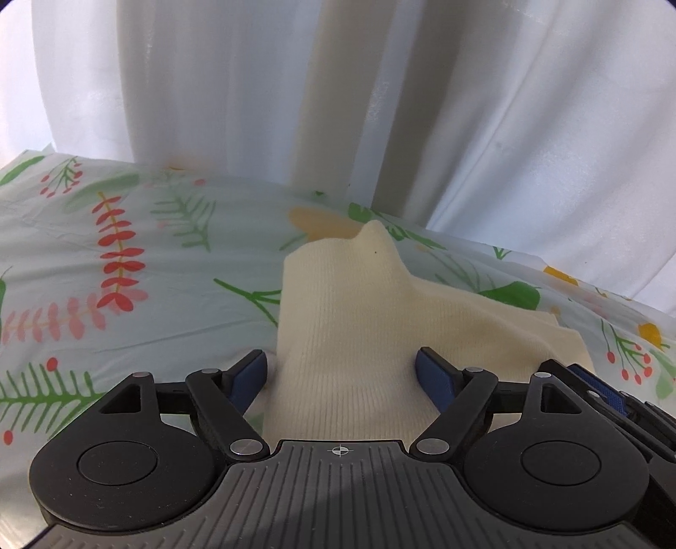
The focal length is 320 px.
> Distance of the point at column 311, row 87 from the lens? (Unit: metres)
I'd estimate 0.208 metres.
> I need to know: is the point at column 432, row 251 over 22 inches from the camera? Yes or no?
No.
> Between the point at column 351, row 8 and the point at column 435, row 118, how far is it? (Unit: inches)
Just about 4.5 inches.
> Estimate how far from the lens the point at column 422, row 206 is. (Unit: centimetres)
I'd say 28.9 centimetres.
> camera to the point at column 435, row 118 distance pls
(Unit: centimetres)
It's 22.8 centimetres away.
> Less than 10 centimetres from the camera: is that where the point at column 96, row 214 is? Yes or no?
No.
